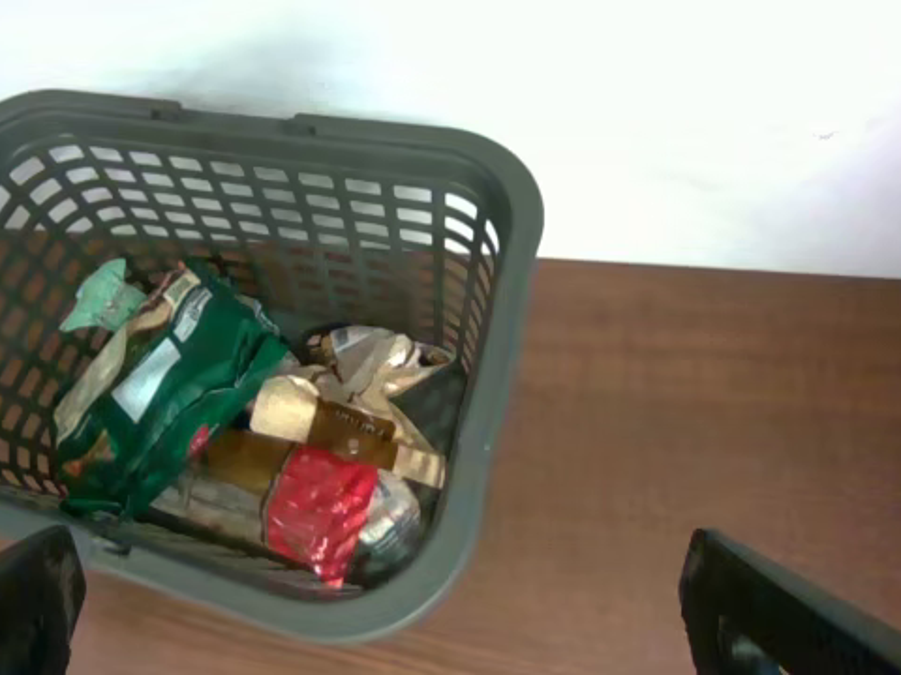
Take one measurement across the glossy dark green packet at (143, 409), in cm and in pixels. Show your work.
True size: about 20.0 cm
Endpoints: (68, 489), (247, 300)
Size in the image = sqrt((247 - 68)^2 + (489 - 300)^2) = 260 px
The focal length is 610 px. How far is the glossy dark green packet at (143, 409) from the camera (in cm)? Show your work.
Distance = focal length * true size / size in the image = 610 * 20.0 / 260 = 46.9 cm
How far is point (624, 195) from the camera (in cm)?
56.6
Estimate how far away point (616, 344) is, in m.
0.61
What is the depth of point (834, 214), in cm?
54.7
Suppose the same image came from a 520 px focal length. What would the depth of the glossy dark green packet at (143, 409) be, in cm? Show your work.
Distance = focal length * true size / size in the image = 520 * 20.0 / 260 = 40.0 cm
